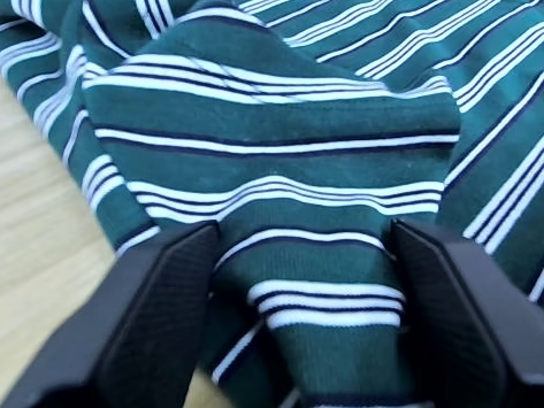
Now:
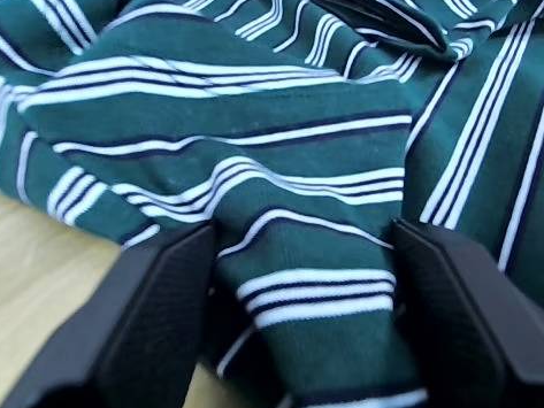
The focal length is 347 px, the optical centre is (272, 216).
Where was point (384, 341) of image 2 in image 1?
moved
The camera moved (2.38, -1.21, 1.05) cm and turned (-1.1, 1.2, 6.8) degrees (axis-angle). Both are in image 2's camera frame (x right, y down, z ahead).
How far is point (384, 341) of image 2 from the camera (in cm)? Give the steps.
In image 1: it moved, so can't triangulate
Estimated depth ≈ 7.3 cm
